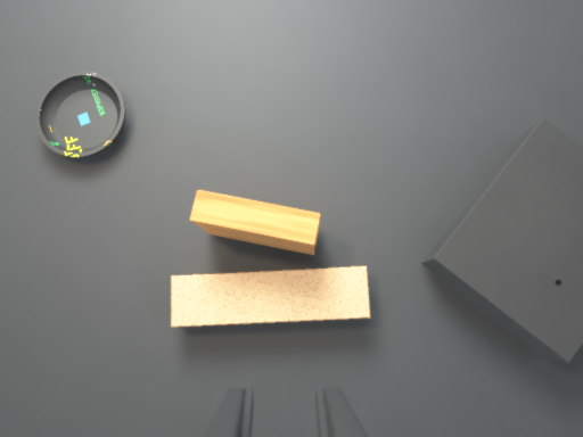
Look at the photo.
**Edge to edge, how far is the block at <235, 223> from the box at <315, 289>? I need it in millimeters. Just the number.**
13

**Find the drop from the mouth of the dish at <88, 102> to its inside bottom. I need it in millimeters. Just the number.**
12

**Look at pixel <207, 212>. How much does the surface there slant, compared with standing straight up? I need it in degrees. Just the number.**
90

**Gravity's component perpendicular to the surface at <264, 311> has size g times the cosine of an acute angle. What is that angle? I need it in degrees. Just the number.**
0

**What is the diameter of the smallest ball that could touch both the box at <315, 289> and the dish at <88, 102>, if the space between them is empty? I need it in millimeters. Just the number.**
124

